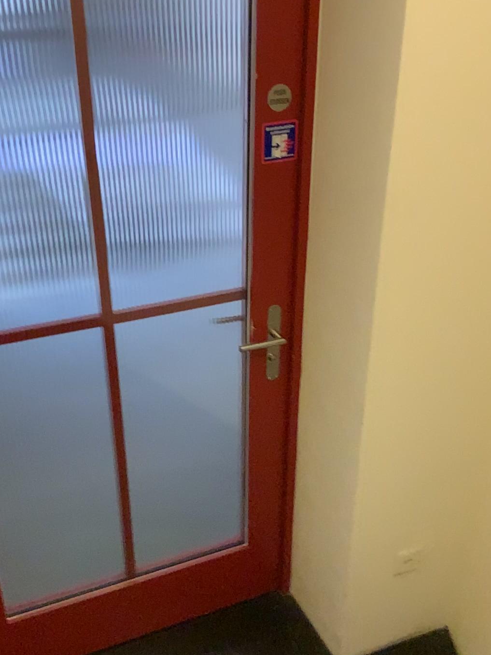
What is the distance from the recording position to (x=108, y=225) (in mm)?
3333

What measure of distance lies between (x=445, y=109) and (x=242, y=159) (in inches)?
32.3

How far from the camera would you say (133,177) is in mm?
3138

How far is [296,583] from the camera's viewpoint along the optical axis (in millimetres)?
2374

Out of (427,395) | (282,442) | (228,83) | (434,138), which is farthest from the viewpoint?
(228,83)

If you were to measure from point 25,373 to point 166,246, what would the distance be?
3.45ft

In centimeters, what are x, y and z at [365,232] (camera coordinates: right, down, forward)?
(27, -21, 173)

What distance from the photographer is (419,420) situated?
6.46ft

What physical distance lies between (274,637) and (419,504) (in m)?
0.67

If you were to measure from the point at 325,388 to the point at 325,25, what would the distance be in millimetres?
861

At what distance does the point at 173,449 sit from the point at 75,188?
51.0 inches

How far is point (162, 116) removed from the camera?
116 inches

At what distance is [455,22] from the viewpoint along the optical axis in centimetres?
149

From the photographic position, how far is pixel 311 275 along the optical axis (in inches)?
74.9

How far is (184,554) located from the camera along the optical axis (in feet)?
7.90

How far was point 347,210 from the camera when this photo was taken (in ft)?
5.78

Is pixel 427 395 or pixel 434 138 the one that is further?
pixel 427 395

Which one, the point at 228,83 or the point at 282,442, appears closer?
the point at 282,442

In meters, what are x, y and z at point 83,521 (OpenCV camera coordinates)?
(-0.61, 0.73, 2.86)

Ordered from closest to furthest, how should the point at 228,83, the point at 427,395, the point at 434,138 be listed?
the point at 434,138
the point at 427,395
the point at 228,83

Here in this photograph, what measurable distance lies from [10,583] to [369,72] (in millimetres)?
1955

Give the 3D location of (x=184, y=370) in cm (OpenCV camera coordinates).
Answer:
(-27, 19, 342)
